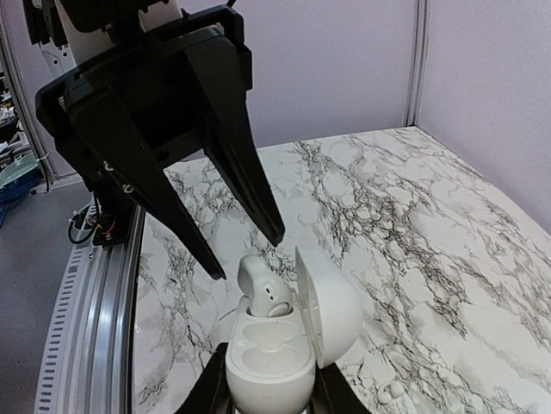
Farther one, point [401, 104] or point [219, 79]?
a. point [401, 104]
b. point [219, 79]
a
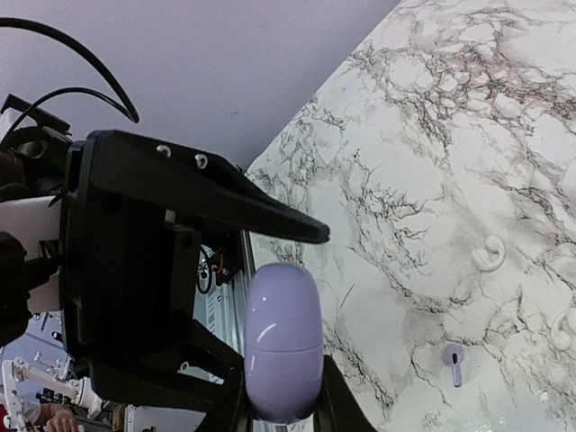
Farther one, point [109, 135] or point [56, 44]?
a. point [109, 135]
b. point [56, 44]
b
